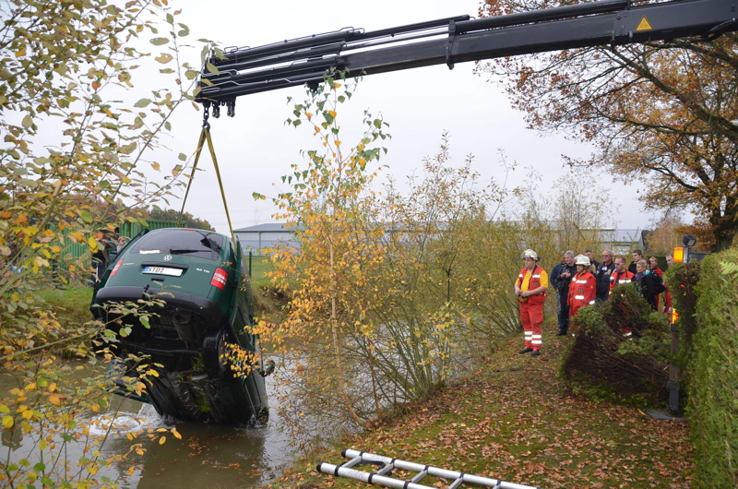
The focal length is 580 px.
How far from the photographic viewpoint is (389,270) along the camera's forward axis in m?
7.10

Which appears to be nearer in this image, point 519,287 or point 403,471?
point 403,471

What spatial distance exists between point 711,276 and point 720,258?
1.50ft

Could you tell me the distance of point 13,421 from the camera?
288cm

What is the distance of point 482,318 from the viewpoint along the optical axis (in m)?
12.4

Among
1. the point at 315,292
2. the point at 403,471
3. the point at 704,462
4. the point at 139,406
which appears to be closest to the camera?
the point at 704,462

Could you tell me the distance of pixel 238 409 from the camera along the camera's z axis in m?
7.69

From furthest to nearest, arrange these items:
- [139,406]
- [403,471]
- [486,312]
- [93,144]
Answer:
[486,312], [139,406], [403,471], [93,144]

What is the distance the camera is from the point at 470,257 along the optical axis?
34.3ft

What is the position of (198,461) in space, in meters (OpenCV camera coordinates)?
(-2.12, 2.70, 7.16)

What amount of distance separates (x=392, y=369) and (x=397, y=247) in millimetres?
1648

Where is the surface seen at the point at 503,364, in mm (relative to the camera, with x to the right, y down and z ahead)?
(2341, 2100, 10047)

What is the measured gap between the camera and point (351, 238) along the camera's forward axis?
6.62 metres

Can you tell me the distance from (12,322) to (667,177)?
22.0 meters

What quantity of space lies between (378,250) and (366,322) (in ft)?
3.00

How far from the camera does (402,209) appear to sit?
26.2 feet

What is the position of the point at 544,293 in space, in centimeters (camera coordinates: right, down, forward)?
(299, 84, 981)

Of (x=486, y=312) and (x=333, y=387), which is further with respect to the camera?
(x=486, y=312)

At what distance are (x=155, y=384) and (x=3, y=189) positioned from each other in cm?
470

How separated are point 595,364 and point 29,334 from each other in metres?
6.50

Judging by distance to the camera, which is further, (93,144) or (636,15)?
(636,15)

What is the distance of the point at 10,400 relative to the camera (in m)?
3.13

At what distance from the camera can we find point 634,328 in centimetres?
785
